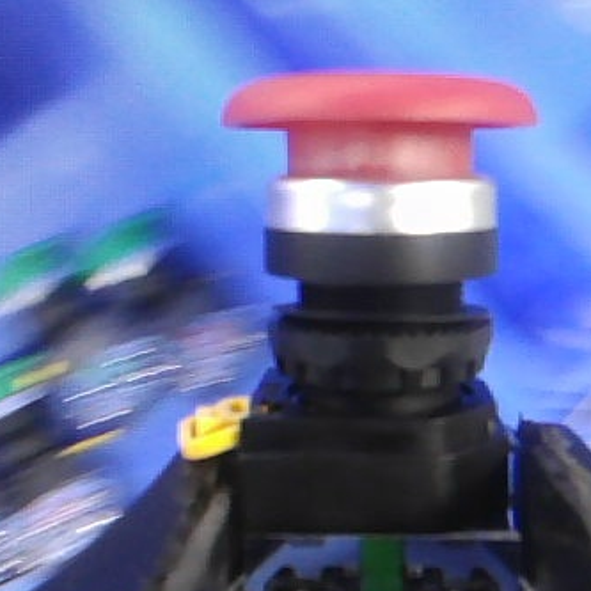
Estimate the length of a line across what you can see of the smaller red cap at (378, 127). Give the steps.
Actual size ≈ 1.1 cm
Edge pixels: (377, 179), (380, 73)
Size in pixels = √((380 - 377)² + (179 - 73)²) = 106 px
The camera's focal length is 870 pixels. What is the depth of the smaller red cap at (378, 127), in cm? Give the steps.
Distance from the camera = focal length × actual size / size in pixels = 870 × 1.1 / 106 = 9.0 cm
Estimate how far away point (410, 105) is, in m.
0.093
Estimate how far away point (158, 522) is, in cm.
9.0
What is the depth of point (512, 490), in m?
0.111
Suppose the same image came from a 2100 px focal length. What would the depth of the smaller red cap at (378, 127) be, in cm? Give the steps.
Distance from the camera = focal length × actual size / size in pixels = 2100 × 1.1 / 106 = 21.8 cm
